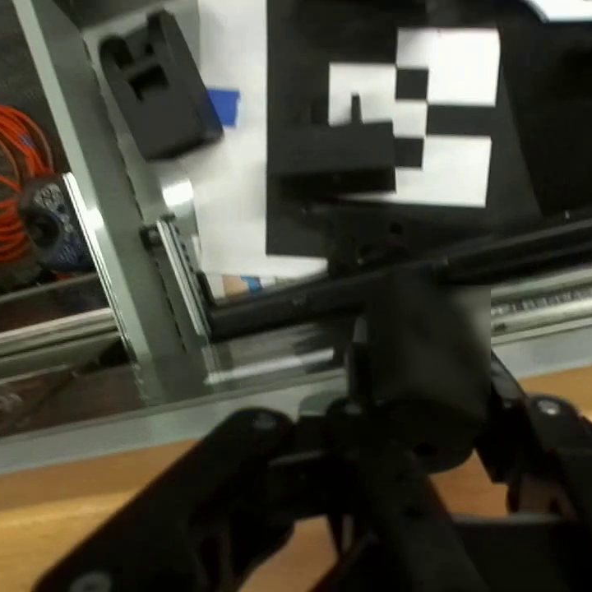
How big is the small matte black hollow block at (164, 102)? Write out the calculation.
Real span ≈ 8.1 cm
Edges: (133, 31), (185, 151)
Span in the image = √((185 − 133)² + (151 − 31)²) = 131 px
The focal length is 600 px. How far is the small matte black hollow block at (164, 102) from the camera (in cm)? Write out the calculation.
Distance from the camera = focal length × real span ÷ span in the image = 600 × 8.1 ÷ 131 = 37.1 cm
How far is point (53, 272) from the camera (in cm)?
114.1
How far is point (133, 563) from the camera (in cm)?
8.4
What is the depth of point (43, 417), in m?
0.317
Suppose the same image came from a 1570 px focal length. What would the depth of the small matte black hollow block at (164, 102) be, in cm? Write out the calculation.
Distance from the camera = focal length × real span ÷ span in the image = 1570 × 8.1 ÷ 131 = 97.1 cm
